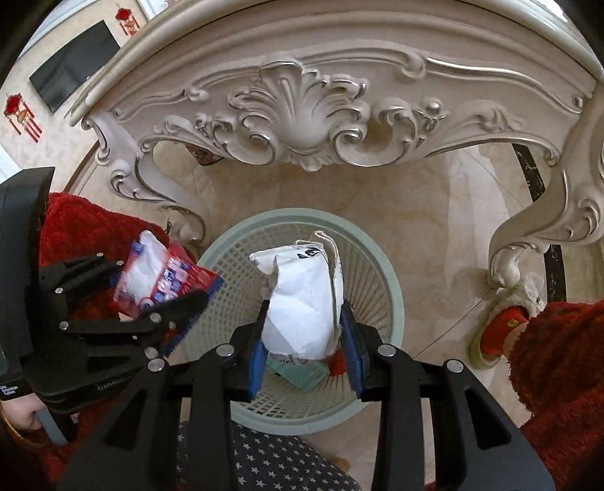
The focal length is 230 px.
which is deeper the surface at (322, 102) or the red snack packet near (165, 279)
The surface at (322, 102).
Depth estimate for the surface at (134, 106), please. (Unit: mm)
201 mm.
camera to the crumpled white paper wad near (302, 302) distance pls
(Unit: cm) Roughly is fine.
11 cm.
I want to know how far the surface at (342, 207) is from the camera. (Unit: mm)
536 mm.
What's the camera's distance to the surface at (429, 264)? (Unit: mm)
432 mm.
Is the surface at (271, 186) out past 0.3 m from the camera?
Yes.
